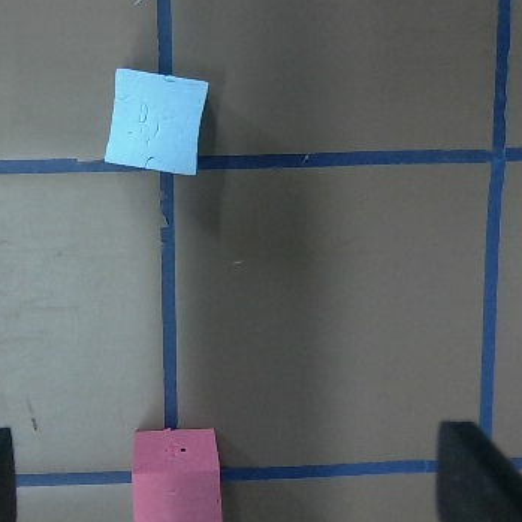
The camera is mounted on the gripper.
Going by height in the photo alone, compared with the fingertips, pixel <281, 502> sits lower.
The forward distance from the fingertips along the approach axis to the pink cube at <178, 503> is 0.291 metres.
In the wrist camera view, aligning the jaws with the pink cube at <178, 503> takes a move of 0.007 metres to the left and 0.188 metres down.
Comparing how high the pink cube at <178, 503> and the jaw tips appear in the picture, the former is lower.
